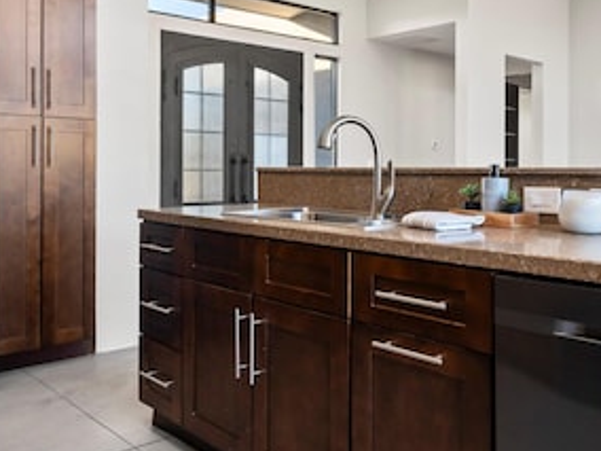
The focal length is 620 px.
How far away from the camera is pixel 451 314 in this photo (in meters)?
1.43

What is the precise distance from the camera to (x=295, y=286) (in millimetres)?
1875

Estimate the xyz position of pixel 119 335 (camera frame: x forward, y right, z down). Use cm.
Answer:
(392, -107, 64)

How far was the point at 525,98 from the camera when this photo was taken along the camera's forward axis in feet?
31.0

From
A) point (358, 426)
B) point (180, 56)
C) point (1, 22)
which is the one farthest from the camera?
point (180, 56)

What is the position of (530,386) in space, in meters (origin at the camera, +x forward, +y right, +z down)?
(1.27, 0.47, 0.32)

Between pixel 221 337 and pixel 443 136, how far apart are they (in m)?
7.07

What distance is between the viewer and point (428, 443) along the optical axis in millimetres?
1512

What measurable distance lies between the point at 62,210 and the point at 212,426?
1.85 m

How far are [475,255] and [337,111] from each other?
21.0 feet

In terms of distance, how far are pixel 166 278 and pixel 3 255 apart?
1376mm

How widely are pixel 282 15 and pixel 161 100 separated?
6.36ft

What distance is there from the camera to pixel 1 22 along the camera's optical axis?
3.30 meters

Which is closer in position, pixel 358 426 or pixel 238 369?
pixel 358 426

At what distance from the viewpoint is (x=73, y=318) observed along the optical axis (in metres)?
3.67

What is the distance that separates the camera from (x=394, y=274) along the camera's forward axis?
156 centimetres

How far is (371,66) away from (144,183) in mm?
4705

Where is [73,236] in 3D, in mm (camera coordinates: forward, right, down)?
(3641, -1266, 44)

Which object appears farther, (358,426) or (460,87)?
(460,87)

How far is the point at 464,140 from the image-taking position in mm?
6589

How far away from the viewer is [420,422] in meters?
1.53

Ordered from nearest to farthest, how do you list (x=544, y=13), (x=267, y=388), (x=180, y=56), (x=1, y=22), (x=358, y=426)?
(x=358, y=426) → (x=267, y=388) → (x=1, y=22) → (x=180, y=56) → (x=544, y=13)

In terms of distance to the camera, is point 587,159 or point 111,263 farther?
point 587,159
